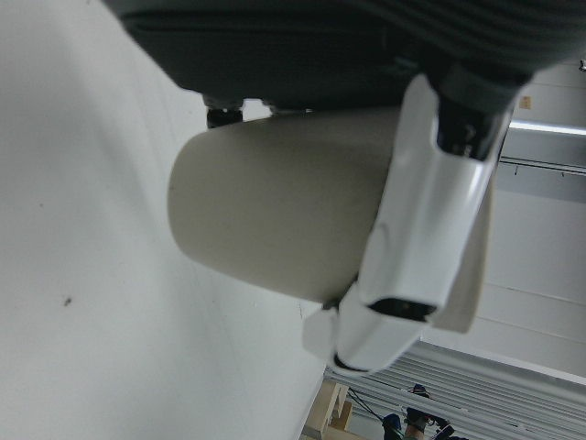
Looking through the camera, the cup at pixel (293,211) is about 11.4 centimeters away.
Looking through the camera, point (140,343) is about 39.2 centimeters away.
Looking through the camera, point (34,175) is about 26.2 centimeters away.
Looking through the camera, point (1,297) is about 25.7 centimeters away.
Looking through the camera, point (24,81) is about 24.6 centimeters away.
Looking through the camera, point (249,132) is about 12.8 centimeters away.
